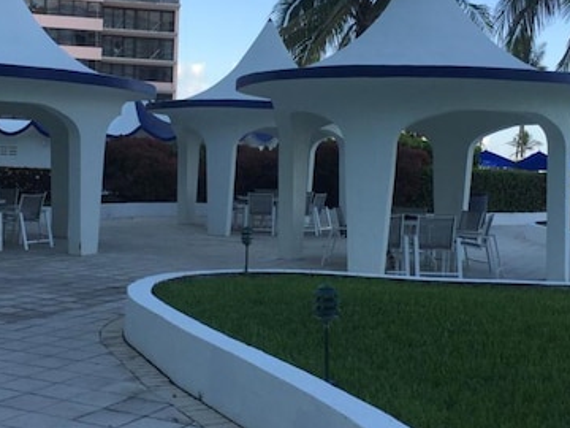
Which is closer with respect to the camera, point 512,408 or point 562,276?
point 512,408

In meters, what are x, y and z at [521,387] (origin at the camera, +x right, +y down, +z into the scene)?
(1.45, 1.06, 5.21)

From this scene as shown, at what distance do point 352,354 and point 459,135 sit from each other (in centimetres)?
1011

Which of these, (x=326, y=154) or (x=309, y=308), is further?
(x=326, y=154)

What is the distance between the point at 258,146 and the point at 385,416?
2793 cm

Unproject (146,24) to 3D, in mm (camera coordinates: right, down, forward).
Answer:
(-12813, -17503, 75244)

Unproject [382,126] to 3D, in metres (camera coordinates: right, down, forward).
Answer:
(1.30, -1.18, 11.09)

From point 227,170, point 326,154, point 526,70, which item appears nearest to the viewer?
point 526,70

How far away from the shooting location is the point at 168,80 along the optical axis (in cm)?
7589

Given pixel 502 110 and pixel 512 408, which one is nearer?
pixel 512 408

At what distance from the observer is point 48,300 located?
376 inches

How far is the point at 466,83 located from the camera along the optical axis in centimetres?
1074

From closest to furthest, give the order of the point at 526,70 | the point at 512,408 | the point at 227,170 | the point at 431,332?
the point at 512,408
the point at 431,332
the point at 526,70
the point at 227,170

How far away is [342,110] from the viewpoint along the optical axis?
11.3 metres

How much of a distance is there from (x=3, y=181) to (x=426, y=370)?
19.7 m

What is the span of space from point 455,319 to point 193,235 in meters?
11.8

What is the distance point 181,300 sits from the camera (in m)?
7.90

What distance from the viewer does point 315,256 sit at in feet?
49.4

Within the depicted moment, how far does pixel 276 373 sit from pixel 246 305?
2.93 meters

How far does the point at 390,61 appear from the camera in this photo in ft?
36.7

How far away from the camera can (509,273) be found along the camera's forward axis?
13719mm

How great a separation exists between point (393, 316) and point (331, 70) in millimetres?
4200

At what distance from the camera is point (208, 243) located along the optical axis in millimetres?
16958
